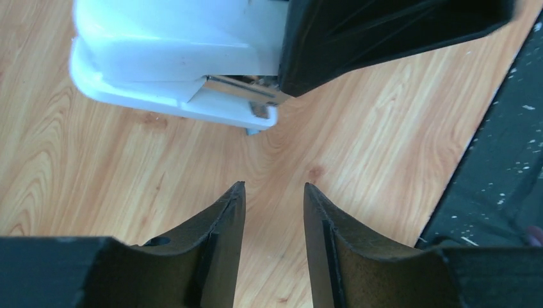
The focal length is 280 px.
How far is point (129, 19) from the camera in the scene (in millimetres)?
89

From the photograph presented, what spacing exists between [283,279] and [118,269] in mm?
264

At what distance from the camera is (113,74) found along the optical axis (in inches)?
4.01

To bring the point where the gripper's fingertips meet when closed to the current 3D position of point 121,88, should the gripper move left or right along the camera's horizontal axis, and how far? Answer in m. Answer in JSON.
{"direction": "left", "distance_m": 0.061}

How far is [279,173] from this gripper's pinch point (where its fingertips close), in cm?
12.0

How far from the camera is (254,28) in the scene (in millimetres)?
106

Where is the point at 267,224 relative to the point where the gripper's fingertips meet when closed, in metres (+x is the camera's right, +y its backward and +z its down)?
(-0.007, -0.123, 0.049)

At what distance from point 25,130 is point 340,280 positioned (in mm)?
360

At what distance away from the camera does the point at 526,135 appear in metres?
0.248

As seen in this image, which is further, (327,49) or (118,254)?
(327,49)

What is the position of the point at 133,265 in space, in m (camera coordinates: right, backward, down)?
(-0.020, -0.038, 0.015)

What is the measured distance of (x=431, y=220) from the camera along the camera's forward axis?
260 millimetres

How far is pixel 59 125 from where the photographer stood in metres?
0.284

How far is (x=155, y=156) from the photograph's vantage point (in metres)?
0.278

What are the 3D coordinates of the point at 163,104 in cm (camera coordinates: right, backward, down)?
(-5.0, -12.2, -2.3)

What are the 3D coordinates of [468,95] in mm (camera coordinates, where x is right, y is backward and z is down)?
(177, -253, -56)

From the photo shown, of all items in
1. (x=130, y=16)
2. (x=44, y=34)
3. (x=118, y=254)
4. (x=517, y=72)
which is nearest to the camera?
(x=118, y=254)

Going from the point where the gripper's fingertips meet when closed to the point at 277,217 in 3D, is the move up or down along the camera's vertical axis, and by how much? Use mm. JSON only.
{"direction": "down", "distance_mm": 42}

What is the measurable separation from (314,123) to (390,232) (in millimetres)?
127

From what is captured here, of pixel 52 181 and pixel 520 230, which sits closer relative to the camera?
pixel 520 230

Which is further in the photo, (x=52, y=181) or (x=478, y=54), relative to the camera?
(x=52, y=181)

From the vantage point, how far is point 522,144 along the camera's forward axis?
0.815 ft

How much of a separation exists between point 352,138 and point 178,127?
171mm

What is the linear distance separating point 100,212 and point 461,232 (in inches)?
14.08

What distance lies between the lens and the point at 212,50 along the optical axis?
10.0cm

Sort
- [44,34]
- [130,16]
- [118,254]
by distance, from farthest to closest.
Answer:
[44,34], [130,16], [118,254]

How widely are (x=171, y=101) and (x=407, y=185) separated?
8.87 inches
